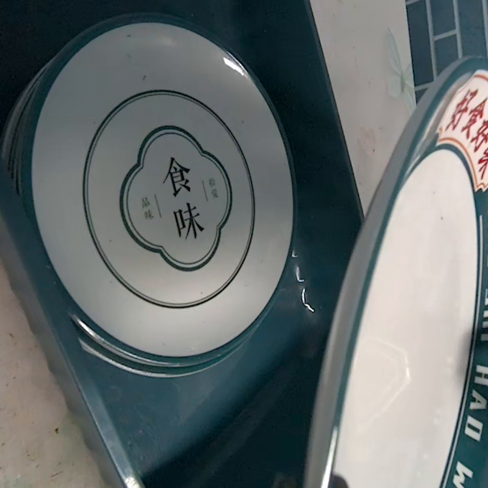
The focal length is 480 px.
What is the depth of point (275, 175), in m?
0.332
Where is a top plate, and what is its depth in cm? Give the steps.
Position in the image: (146, 153)
Edge pixels: (91, 28), (232, 344)
Size in the image = √((232 - 91)² + (344 - 28)²) = 346 px
Actual size ≈ 17.7 cm
Depth = focal length × actual size / size in the image = 480 × 17.7 / 346 = 24.6 cm
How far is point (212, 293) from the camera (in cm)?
28.7
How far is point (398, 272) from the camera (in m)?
0.145
